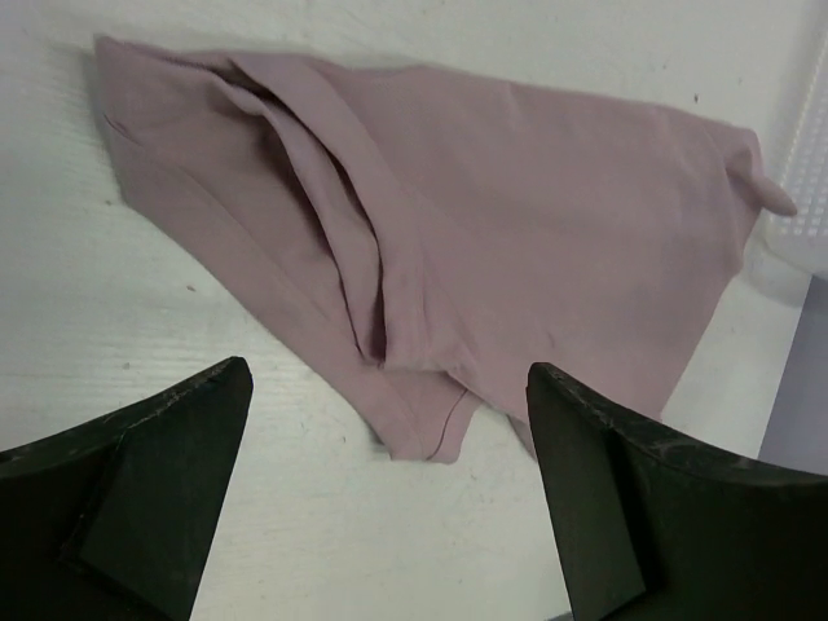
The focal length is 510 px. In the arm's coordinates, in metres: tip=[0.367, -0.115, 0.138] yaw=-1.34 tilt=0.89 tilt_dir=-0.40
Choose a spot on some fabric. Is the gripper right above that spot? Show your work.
Fabric: at (435, 232)
Going straight down, the gripper lands at: (249, 308)
Offset right in the picture ≈ 0.110 m
Offset up in the picture ≈ 0.034 m
Picture right, in the arm's axes = (cos(yaw), sin(yaw)) = (cos(-1.34), sin(-1.34)) = (0.229, -0.973)
Picture up, in the arm's axes = (-sin(yaw), cos(yaw)) = (0.973, 0.229)
Move = offset right · picture right + offset up · picture up = 0.110 · (0.229, -0.973) + 0.034 · (0.973, 0.229) = (0.058, -0.099) m
New position = tip + move = (0.367, -0.115) + (0.058, -0.099) = (0.425, -0.214) m
Distance to move = √(0.058² + (-0.099)²) = 0.115 m
Lined up (within 0.02 m)? 0.115 ≥ 0.02, so no
